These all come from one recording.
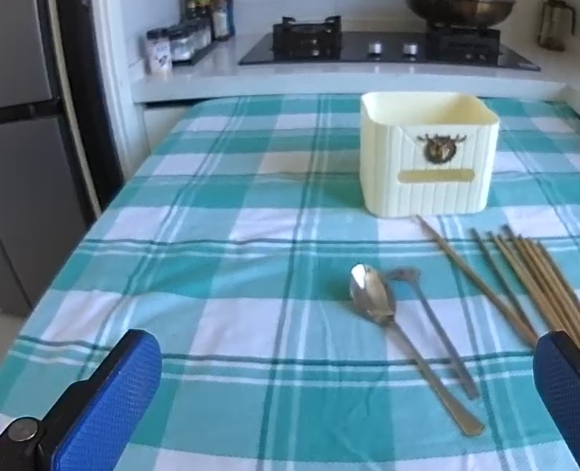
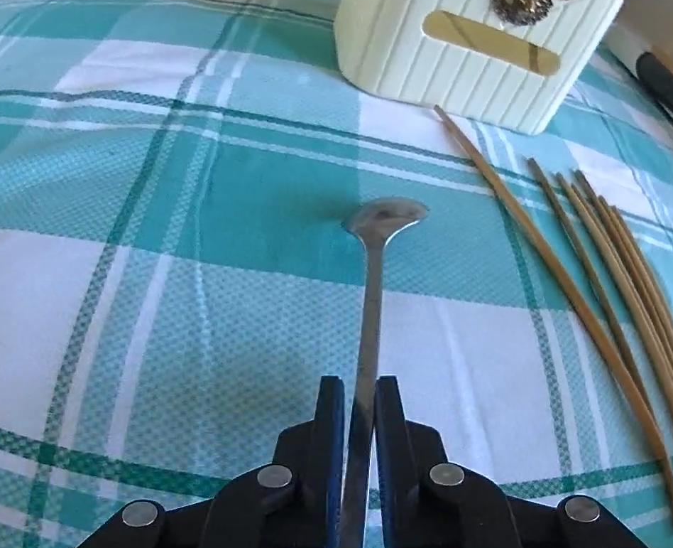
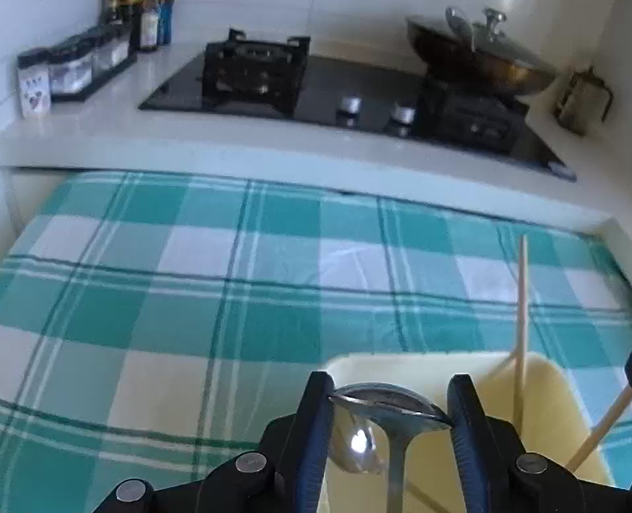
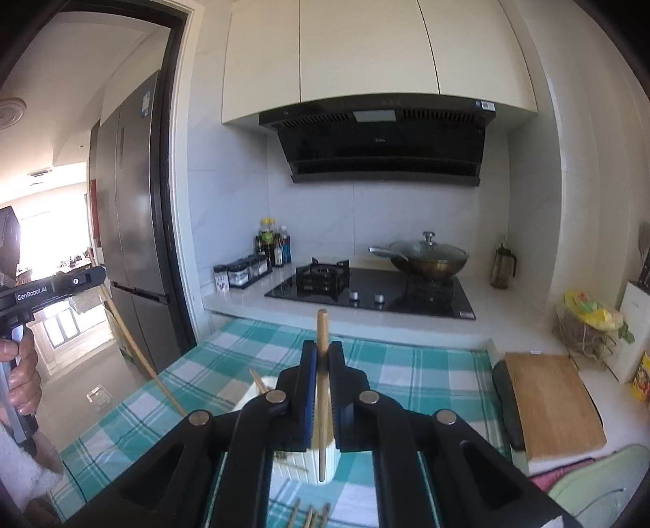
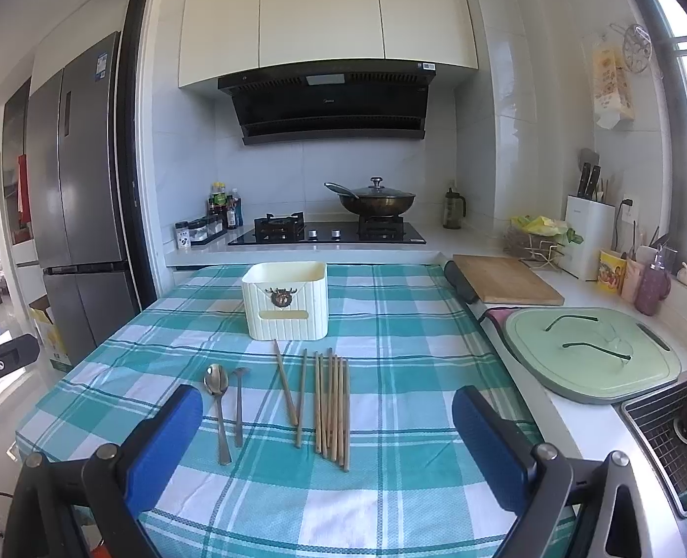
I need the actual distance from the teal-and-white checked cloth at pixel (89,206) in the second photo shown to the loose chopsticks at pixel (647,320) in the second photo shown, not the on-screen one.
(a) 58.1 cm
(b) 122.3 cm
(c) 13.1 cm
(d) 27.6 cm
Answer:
(d) 27.6 cm
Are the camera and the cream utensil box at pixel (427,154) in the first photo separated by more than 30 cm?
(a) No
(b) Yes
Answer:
(b) Yes
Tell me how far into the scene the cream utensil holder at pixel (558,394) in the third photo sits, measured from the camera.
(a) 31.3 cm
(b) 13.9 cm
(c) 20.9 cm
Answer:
(c) 20.9 cm
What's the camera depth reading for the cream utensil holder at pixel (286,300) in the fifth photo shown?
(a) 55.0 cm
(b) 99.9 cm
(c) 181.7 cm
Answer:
(a) 55.0 cm
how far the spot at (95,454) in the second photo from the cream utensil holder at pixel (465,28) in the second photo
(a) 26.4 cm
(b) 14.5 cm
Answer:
(a) 26.4 cm
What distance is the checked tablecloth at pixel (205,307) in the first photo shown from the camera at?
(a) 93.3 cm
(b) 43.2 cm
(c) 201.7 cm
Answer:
(b) 43.2 cm
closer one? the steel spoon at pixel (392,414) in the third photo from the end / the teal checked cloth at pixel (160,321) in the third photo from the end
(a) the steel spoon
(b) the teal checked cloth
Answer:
(a) the steel spoon
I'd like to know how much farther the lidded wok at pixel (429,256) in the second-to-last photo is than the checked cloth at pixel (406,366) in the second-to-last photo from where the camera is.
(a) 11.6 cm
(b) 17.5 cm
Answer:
(b) 17.5 cm
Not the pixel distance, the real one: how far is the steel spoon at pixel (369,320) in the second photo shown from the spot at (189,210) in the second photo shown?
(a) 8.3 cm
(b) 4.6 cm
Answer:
(a) 8.3 cm
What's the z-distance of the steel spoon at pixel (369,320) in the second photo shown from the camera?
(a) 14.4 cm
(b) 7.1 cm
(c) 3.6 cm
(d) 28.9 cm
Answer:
(a) 14.4 cm
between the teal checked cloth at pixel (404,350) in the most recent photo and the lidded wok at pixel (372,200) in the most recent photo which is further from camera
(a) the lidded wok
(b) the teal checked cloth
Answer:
(a) the lidded wok
